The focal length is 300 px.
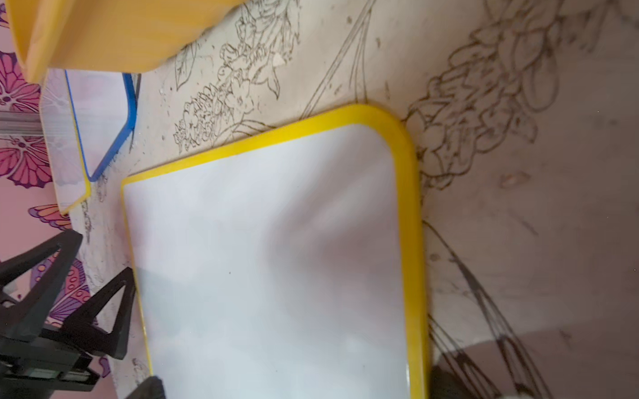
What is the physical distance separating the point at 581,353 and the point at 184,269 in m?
0.21

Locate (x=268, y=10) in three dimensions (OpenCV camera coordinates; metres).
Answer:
(-0.022, -0.073, 0.130)

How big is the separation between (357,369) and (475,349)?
4.6 centimetres

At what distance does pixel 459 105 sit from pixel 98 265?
525 millimetres

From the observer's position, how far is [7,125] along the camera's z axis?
600 mm

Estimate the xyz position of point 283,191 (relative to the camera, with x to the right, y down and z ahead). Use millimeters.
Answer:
(-16, -3, 134)

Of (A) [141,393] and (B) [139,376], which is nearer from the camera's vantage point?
(A) [141,393]

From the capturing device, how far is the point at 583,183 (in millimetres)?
71

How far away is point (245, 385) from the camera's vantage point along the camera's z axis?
0.17m

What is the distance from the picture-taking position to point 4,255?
1.698ft

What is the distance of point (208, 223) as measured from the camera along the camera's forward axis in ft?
0.59

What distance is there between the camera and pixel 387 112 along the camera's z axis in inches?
3.93

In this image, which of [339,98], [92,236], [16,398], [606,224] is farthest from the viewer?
[92,236]

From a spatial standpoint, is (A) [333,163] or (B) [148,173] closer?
(A) [333,163]

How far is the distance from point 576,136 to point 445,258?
0.04 m

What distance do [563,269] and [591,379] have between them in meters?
0.02

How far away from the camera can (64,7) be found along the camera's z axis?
0.342 feet

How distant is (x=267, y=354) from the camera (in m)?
0.15

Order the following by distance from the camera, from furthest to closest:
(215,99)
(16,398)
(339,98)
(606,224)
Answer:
(16,398), (215,99), (339,98), (606,224)

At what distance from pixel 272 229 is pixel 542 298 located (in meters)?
0.10

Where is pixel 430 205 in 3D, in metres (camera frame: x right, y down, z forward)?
(0.033, 0.002, 0.094)

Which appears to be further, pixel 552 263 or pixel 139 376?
pixel 139 376

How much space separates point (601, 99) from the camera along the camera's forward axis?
6.9 cm
